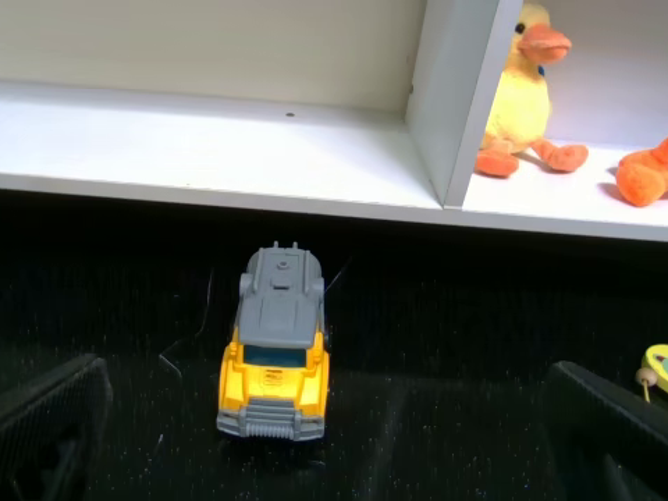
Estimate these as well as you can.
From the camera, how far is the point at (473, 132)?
The camera is 0.275 m from the point at (473, 132).
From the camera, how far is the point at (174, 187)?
The camera is 0.286 m from the point at (174, 187).
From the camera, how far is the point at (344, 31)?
The camera is 0.413 m from the point at (344, 31).
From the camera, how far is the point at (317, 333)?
The camera is 0.241 m from the point at (317, 333).
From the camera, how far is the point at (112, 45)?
The camera is 0.413 m from the point at (112, 45).
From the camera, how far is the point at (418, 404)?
The camera is 0.282 m from the point at (418, 404).
